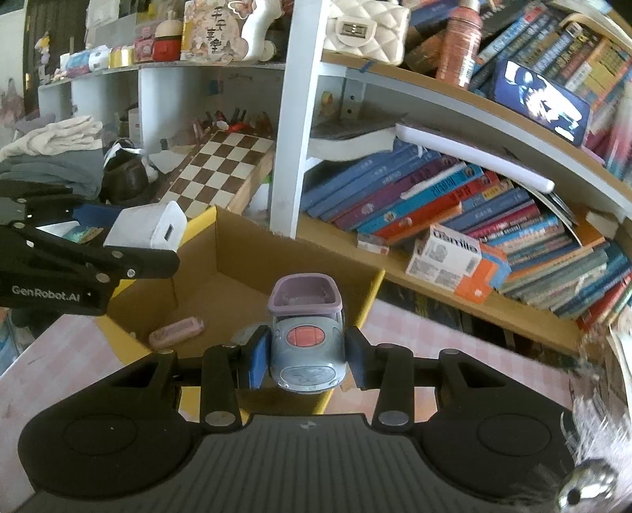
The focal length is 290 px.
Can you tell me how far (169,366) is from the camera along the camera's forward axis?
76 mm

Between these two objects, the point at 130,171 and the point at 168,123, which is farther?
the point at 168,123

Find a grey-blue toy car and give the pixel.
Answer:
(306, 347)

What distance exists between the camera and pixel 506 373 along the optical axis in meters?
0.360

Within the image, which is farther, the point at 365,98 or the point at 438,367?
the point at 365,98

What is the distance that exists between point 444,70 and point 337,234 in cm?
31.9

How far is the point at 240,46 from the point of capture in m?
0.309

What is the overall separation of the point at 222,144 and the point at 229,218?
190 mm

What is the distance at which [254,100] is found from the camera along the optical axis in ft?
2.153

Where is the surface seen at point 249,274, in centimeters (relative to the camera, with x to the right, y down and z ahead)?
(-8.2, 1.6, 41.7)

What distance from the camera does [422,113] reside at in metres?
0.509

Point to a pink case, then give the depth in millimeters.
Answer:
(176,332), 332 millimeters

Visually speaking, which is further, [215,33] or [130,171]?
[130,171]

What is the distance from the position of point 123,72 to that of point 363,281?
1.008 meters

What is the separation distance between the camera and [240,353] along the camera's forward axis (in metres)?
0.100

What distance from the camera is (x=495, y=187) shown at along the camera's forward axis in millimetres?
371

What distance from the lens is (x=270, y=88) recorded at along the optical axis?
625 mm

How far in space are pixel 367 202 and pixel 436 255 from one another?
14.5 centimetres

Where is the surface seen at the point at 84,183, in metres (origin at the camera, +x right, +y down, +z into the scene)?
(-0.356, -0.128, 0.359)
